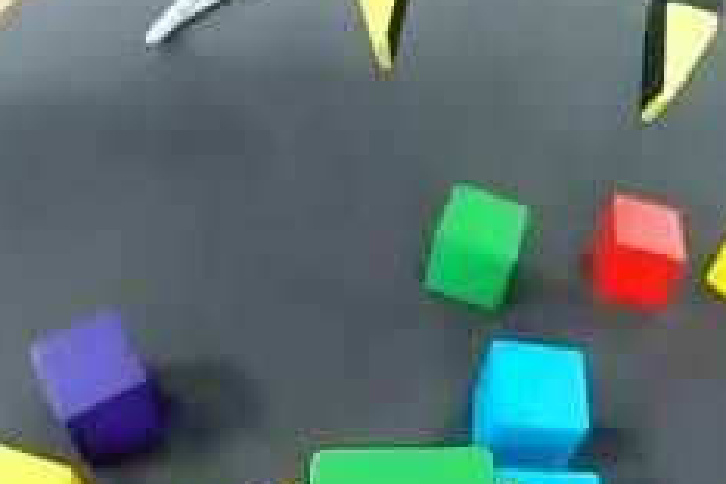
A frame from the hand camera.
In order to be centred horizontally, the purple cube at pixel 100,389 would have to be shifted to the right.
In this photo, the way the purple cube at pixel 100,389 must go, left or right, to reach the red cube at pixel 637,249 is right.
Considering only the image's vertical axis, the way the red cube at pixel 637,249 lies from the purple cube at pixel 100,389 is up.
